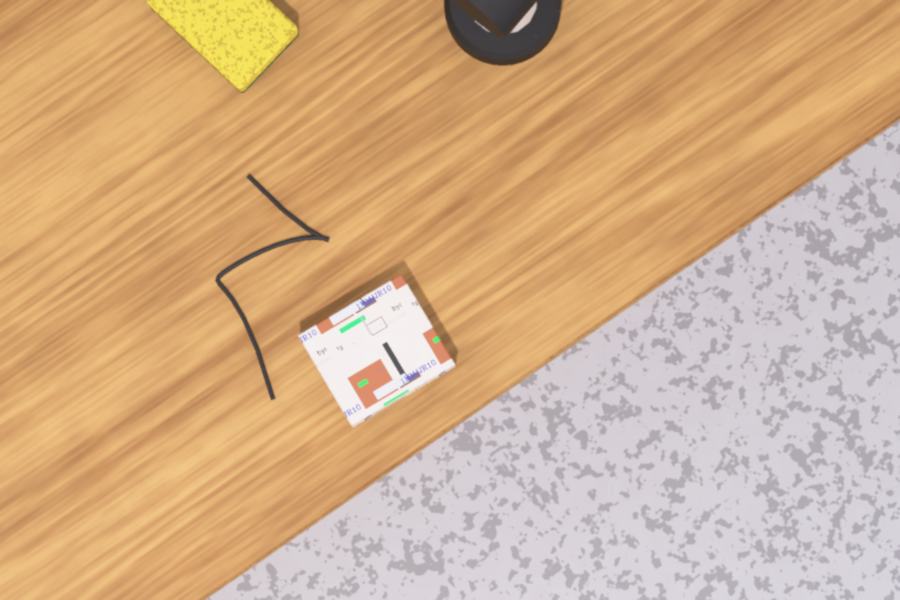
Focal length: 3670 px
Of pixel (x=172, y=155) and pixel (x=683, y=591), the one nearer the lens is pixel (x=172, y=155).
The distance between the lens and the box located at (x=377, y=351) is 2.53 meters.
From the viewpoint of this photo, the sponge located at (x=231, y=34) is 2.56 meters away.
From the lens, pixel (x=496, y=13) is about 2.40 meters away.
